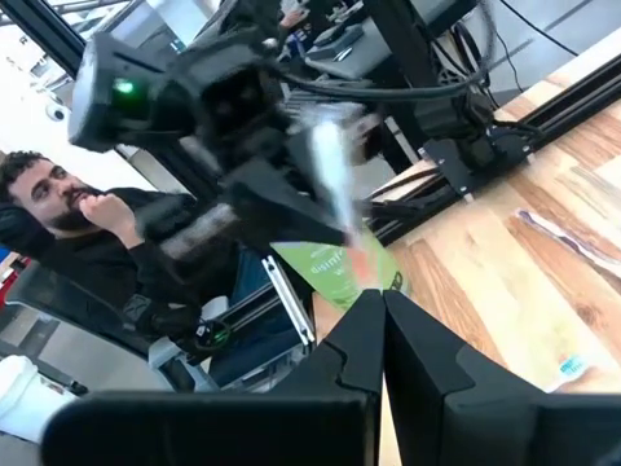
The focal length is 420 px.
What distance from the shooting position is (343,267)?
511 millimetres

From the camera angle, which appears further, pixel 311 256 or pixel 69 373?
pixel 69 373

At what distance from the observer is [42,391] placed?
2.67m

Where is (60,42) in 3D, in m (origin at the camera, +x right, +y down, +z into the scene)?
(-0.295, -0.226, 0.518)

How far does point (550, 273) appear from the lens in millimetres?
462

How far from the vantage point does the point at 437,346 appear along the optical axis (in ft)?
0.23

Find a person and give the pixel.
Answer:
(51,212)

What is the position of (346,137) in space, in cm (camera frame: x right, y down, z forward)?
(2.3, -6.1, 26.9)

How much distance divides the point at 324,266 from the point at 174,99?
27.7cm

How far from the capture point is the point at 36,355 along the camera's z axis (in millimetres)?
3271

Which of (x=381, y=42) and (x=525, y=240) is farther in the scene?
(x=381, y=42)

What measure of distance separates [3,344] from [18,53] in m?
2.41

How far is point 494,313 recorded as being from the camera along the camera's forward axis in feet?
1.55

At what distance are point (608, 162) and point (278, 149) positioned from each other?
0.48 m

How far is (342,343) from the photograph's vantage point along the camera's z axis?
7.4 centimetres

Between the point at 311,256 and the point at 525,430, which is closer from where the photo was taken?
the point at 525,430

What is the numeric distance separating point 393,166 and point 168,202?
1.31 m

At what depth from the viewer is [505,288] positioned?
0.49 m
